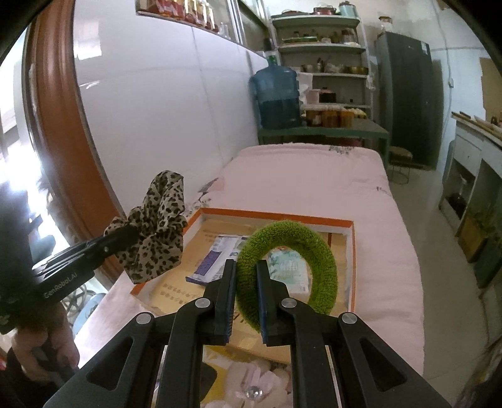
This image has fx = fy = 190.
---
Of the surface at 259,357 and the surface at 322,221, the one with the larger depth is the surface at 322,221.
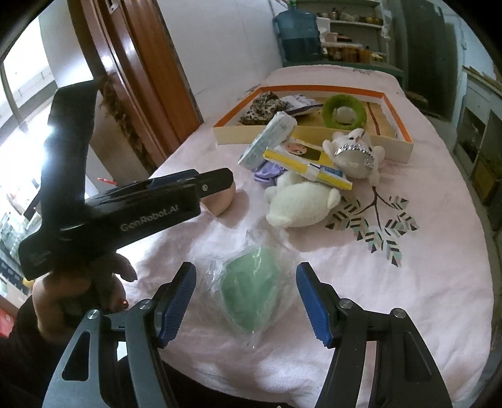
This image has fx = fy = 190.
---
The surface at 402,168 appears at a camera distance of 0.183 meters.
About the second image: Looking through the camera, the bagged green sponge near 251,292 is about 0.116 meters away.
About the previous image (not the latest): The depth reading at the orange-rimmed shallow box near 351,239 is 0.271 meters.
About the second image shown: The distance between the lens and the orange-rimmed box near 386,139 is 0.178 meters.
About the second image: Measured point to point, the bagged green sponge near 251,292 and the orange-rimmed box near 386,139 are 0.227 meters apart.
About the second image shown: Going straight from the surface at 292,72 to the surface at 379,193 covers 0.717 meters.
